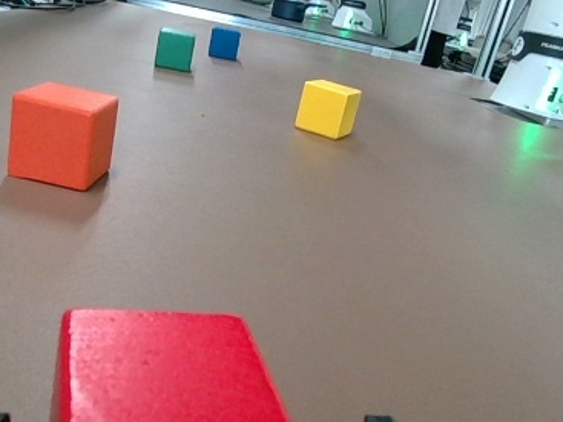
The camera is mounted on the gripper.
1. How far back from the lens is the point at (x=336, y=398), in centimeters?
21.7 cm
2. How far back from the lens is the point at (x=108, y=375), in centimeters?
12.4 cm
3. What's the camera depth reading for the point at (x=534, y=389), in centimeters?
25.5 cm
